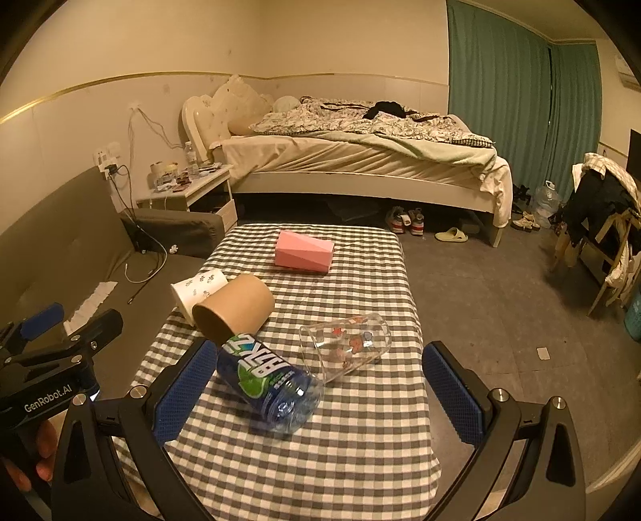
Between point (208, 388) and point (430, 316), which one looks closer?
point (208, 388)

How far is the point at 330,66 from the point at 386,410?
9.744ft

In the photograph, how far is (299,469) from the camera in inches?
7.59

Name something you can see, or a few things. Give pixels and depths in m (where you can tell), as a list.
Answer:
- brown paper cup [234,307]: 0.287 m
- white leaf-print cup [196,291]: 0.324 m
- blue bottle [269,381]: 0.214 m
- clear glass [347,345]
- pink faceted cup [305,251]: 0.418 m

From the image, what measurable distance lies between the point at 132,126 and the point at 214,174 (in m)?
0.59

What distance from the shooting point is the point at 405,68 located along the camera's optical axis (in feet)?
6.22

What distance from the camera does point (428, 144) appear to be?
1.18 meters

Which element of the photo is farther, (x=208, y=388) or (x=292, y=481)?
(x=208, y=388)

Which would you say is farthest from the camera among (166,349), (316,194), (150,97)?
(316,194)

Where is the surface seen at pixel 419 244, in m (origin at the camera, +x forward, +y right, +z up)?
(1.444, 0.615, 0.154)

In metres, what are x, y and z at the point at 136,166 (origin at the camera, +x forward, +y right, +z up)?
(0.972, -0.993, 0.553)

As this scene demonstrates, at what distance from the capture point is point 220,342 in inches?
12.29

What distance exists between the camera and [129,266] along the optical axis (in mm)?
807

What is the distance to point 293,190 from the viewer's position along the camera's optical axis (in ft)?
4.79

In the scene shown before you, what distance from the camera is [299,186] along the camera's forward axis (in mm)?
1439

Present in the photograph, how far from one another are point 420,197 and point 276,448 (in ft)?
4.71

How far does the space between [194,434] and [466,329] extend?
106.7cm

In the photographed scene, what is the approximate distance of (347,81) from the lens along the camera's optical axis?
2112mm
